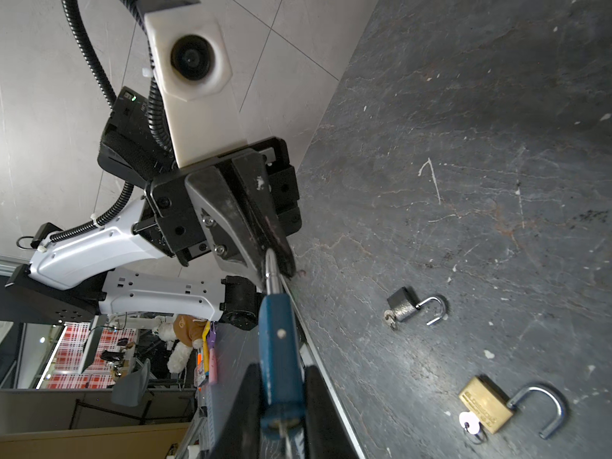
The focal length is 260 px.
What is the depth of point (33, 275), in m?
0.341
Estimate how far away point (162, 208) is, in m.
0.165
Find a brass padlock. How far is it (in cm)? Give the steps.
Position in the image: (480, 397)
Edge pixels: (474, 413), (497, 393)
Apparent span = sqrt((497 - 474)^2 + (413 - 393)^2) = 30 px
Real span: about 2.7 cm
Depth = focal length * real span / apparent span = 260 * 2.7 / 30 = 23.4 cm
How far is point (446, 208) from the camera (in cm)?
31.7
